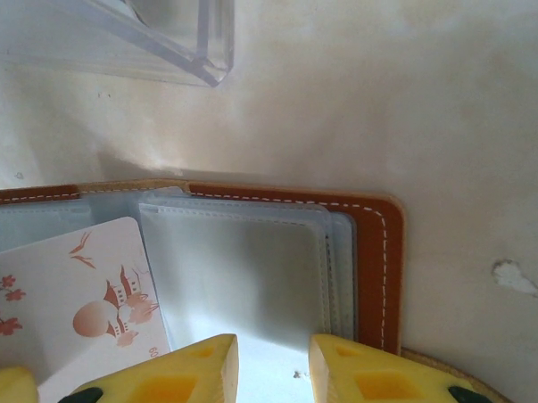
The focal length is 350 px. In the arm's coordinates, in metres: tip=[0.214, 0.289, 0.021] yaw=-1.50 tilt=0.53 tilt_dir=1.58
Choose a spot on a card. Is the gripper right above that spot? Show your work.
Card: pixel (74, 316)
Going straight down, the gripper lands at: (285, 338)
Offset right in the image ≈ -0.056 m
Offset up in the image ≈ 0.004 m
Image right, in the arm's axes = (cos(yaw), sin(yaw)) = (cos(-1.50), sin(-1.50)) = (0.071, -0.997)
Image up, in the arm's axes = (-sin(yaw), cos(yaw)) = (0.997, 0.071)
Move = offset right · image right + offset up · image up = -0.056 · (0.071, -0.997) + 0.004 · (0.997, 0.071) = (0.000, 0.056) m
New position = tip + move = (0.214, 0.289) + (0.000, 0.056) = (0.214, 0.345) m
Length of the move = √(0.000² + 0.056²) = 0.056 m
Lined up (within 0.02 m)? 0.056 ≥ 0.02, so no
